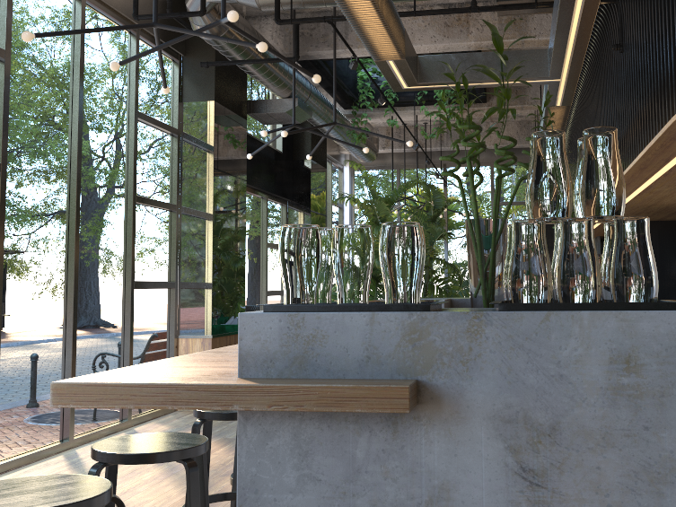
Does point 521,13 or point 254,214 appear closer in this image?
point 521,13

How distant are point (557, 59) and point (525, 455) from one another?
7.88ft

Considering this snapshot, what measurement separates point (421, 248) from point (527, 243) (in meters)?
0.25

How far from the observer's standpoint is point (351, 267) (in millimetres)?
1919

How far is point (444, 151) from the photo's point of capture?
16.2 metres

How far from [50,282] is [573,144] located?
722cm

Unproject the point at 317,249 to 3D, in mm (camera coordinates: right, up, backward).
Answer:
(-48, 9, -1917)

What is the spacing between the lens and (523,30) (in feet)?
28.2

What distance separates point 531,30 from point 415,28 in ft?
4.24

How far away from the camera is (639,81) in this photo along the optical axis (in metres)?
4.86

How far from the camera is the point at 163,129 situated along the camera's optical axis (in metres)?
8.30

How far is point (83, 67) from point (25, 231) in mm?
1546

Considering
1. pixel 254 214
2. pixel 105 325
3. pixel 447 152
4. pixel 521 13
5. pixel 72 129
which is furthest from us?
pixel 447 152

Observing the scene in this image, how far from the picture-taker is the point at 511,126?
1511 cm

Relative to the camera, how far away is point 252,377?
6.18ft

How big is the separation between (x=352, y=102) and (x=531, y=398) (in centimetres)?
1053

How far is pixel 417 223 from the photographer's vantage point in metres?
1.86

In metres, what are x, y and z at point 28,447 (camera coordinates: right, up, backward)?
(-2.29, -1.43, -6.16)

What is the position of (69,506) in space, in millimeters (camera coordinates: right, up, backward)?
(-699, -661, -2174)

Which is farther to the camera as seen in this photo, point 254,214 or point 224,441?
point 254,214

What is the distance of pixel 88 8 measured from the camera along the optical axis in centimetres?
696

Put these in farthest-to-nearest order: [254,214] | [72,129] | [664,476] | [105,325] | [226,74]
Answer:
[254,214] > [226,74] > [105,325] > [72,129] > [664,476]
